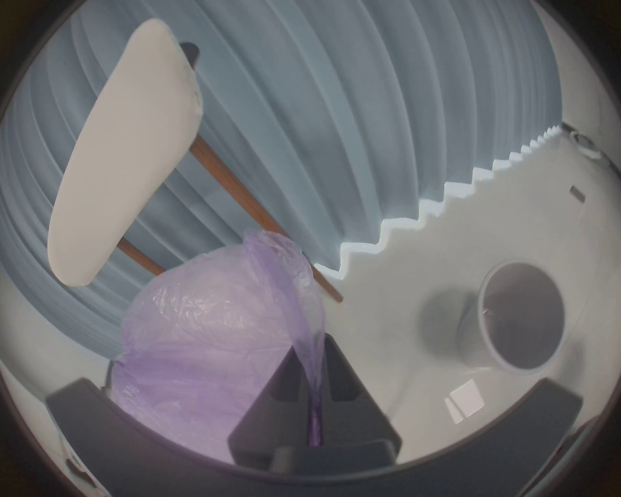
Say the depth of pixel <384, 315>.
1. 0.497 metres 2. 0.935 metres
1

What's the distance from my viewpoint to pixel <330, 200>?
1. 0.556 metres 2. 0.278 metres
1

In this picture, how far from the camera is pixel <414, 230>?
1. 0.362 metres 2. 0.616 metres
2

